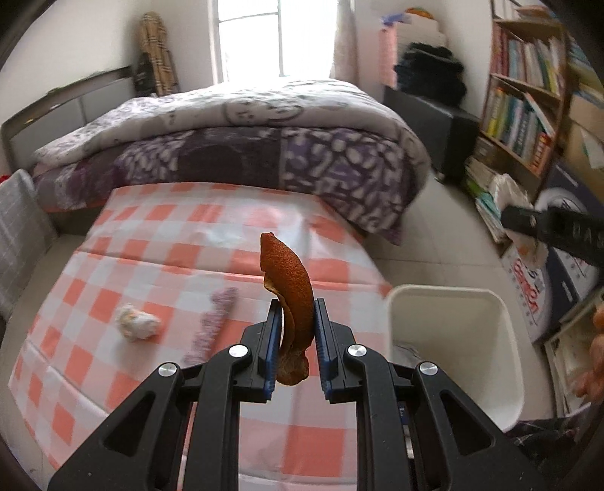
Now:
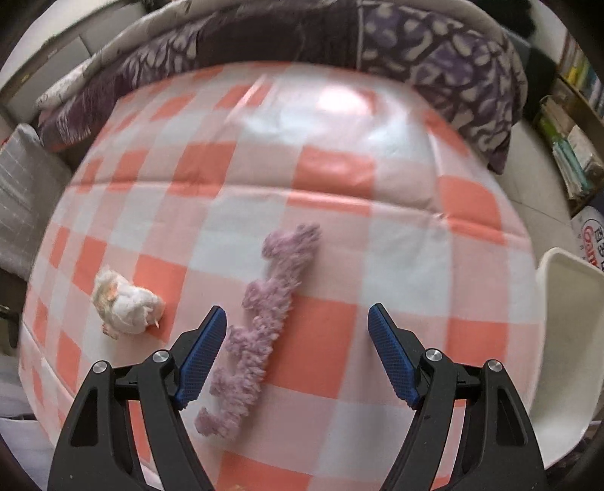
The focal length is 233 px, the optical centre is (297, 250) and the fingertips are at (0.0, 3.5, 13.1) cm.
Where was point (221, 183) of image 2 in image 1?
[193, 268]
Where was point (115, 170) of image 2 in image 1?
[123, 249]
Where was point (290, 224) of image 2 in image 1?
[224, 287]
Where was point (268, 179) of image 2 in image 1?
[216, 267]
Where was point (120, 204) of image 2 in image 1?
[130, 272]
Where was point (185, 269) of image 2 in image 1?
[173, 308]
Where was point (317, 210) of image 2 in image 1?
[239, 281]
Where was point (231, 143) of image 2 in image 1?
[198, 246]
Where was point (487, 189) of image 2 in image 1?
[345, 261]
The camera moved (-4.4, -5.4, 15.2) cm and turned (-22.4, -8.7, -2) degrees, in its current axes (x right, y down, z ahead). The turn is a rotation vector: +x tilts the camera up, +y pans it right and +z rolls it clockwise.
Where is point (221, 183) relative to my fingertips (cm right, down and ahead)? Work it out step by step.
Same point in image 1: (193, 268)
Lens distortion: too large to triangulate
Depth ≈ 16.8 cm
Right of the camera ≈ -5.8 cm
Down from the camera ≈ -5.2 cm
Offset = (right, down, depth) - fingertips = (-5.8, -5.2, 16.8) - (0.0, 3.5, 13.1) = (-5.8, -8.7, 3.7) cm
Is that point where the fingertips would close? no
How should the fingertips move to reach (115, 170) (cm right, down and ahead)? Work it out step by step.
Same point in image 1: (123, 249)
Lens distortion: large, but it has little effect on this depth
With the camera's turn undone = (123, 249) rotated by (22.4, 8.7, 2) degrees = (163, 152)
Parallax in x = 163 - 115 = 48 px
Pixels from centre = 163 - 297 = -134 px
Depth = (focal length · move right - pixels from centre · move ahead) / parallax = (233 · (-4.4) - (-134) · 15.2) / 48 = (-1025.2 - (-2036.8)) / 48 = 1011.6 / 48 = 21.1 cm
Right of the camera ≈ -22.6 cm
Down from the camera ≈ -9.9 cm
Offset = (right, down, depth) - fingertips = (-22.6, -9.9, 21.1) - (0.0, 3.5, 13.1) = (-22.6, -13.4, 8.0) cm
Is that point where the fingertips would close? no
